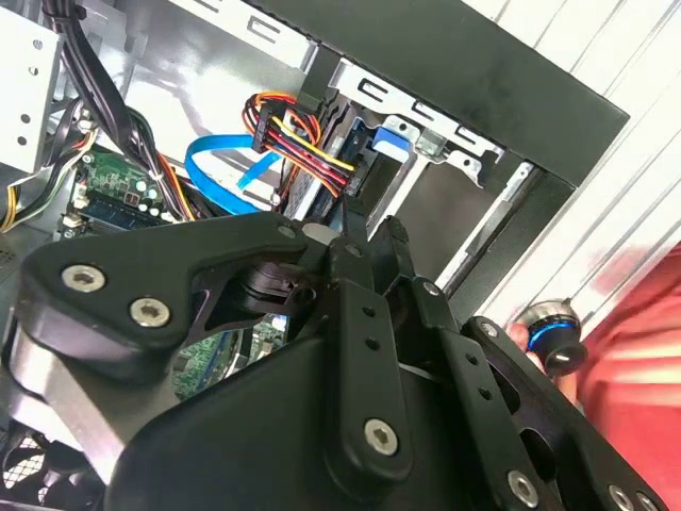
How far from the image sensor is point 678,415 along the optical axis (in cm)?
45.3

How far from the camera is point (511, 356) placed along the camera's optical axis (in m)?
0.11

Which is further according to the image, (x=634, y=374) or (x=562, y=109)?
(x=634, y=374)

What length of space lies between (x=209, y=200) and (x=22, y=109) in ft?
0.46

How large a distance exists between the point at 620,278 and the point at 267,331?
376 millimetres

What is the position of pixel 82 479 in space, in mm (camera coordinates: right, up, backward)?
(-211, -186, -343)

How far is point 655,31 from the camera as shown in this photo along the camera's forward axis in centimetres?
32.6

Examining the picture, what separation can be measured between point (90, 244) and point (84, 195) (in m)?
0.30

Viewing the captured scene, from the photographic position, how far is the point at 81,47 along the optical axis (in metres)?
0.19

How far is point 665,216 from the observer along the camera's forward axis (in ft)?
1.35

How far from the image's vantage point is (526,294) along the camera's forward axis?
0.45 metres

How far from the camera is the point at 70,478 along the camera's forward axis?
34.0cm

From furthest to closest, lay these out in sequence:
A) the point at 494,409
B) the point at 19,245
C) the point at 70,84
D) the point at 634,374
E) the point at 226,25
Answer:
the point at 634,374 → the point at 19,245 → the point at 70,84 → the point at 226,25 → the point at 494,409

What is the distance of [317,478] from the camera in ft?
0.20

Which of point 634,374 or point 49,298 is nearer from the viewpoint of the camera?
point 49,298

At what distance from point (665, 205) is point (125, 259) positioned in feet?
1.60

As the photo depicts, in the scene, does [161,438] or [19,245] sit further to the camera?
[19,245]

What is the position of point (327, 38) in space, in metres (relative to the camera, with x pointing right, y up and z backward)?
(-0.004, 0.079, -0.155)

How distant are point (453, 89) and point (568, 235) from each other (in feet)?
1.02

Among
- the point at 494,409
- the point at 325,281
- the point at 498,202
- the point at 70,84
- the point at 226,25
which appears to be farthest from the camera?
the point at 70,84

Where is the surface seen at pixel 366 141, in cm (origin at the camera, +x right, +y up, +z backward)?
(1.3, 5.2, -19.5)

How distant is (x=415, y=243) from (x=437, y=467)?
242mm

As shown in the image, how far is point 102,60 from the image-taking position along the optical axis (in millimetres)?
252
